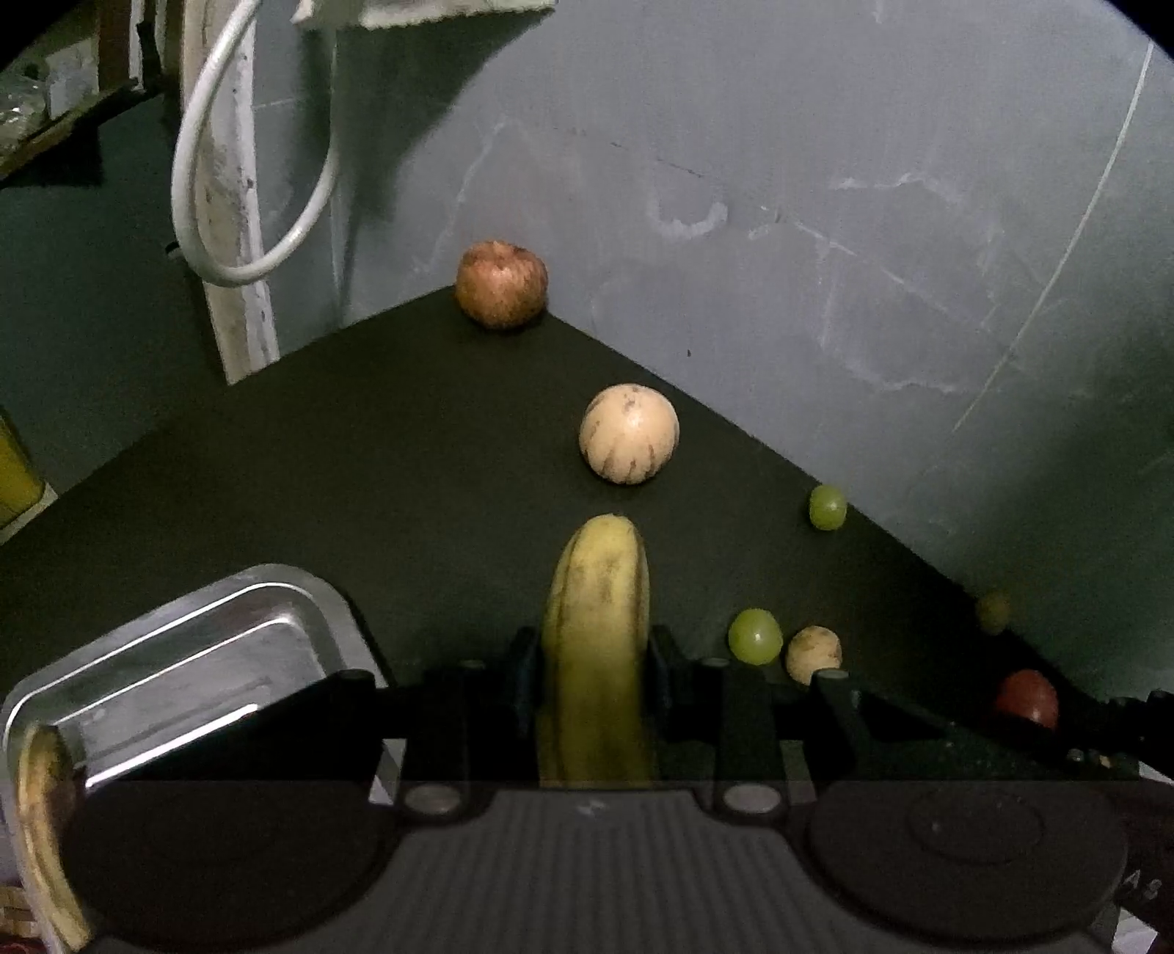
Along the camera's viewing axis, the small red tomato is 5.6 inches out.
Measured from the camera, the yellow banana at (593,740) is 4.8 inches away.
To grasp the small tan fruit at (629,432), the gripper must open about 1.9 inches.
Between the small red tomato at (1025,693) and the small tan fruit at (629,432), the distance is 8.4 inches.
